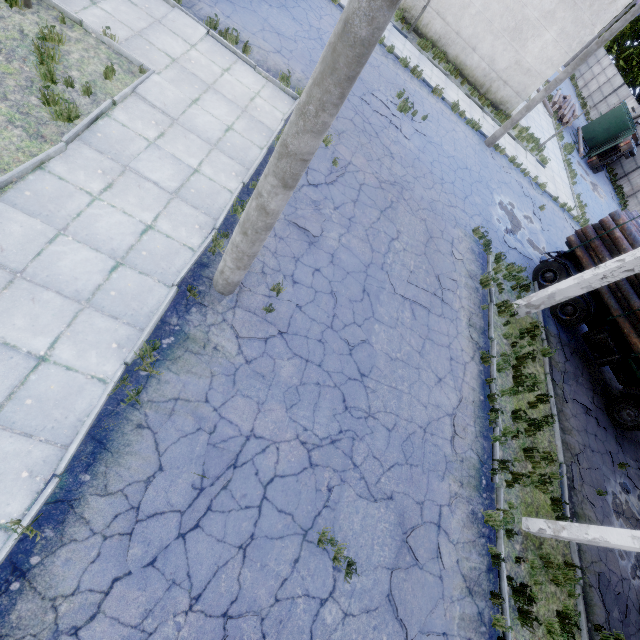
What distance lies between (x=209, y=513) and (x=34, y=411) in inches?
116

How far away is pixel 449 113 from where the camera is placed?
54.4 ft

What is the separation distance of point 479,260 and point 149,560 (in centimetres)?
1289

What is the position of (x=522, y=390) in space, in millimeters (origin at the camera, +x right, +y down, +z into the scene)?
(6625, 2306, 10469)

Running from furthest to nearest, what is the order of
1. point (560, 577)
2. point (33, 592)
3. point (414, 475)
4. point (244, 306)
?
1. point (560, 577)
2. point (414, 475)
3. point (244, 306)
4. point (33, 592)

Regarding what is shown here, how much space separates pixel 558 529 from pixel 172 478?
868 centimetres

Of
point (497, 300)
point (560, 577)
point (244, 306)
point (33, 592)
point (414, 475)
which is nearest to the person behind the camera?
point (33, 592)

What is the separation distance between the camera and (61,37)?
22.4 ft

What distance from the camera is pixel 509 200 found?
16.1 meters

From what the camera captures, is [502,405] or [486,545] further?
[502,405]

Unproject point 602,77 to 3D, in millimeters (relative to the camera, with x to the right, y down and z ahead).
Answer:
(34485, -29602, 39062)

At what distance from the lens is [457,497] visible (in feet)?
24.6

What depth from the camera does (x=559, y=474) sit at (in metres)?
9.76

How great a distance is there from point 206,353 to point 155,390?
1047mm

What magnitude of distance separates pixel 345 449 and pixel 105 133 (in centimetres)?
824

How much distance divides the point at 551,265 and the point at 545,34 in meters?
14.1

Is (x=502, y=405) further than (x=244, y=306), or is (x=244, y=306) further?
(x=502, y=405)

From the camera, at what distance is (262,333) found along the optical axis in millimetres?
6609

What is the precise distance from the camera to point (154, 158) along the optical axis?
6.97 meters

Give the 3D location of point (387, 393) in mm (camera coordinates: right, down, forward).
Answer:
(1624, 1768, 7699)

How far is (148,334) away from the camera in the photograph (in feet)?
18.1

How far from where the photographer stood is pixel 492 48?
1838cm

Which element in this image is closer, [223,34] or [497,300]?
[223,34]
